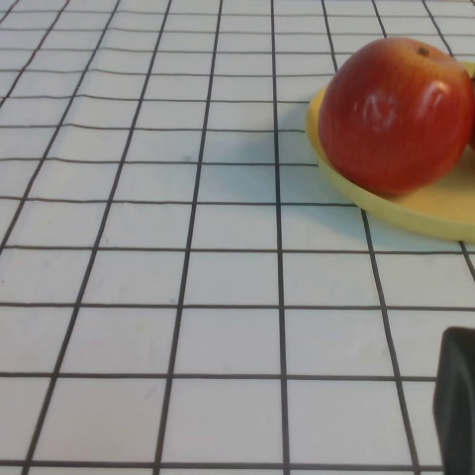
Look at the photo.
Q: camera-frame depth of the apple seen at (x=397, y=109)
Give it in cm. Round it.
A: 29 centimetres or so.
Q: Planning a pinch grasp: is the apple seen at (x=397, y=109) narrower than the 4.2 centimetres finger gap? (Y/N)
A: N
